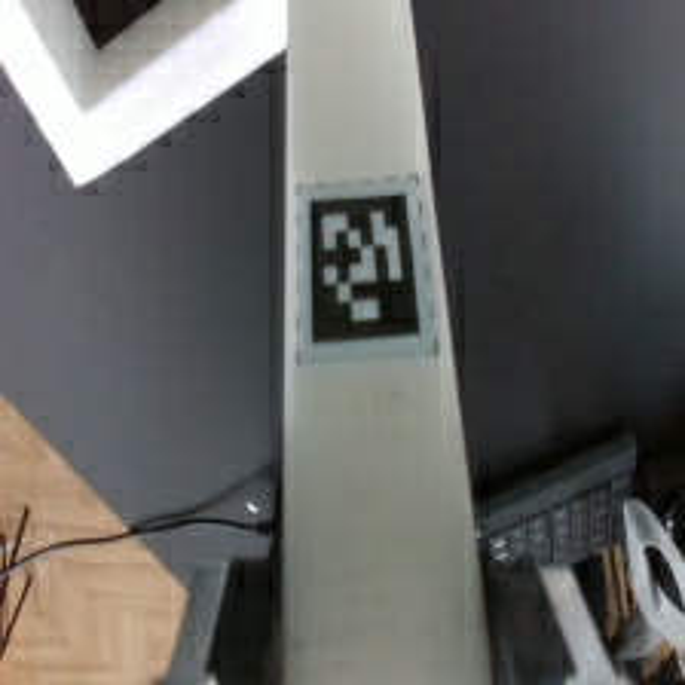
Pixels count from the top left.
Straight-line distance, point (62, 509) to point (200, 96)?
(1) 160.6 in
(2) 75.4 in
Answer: (2)
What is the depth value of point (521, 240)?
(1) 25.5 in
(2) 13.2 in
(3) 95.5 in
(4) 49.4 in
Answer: (2)
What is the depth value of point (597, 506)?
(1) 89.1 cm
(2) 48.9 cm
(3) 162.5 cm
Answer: (2)
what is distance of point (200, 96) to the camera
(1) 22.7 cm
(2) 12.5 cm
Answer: (1)
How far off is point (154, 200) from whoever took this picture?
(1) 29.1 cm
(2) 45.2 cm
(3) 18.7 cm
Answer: (1)
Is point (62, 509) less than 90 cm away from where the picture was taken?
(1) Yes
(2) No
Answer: (2)
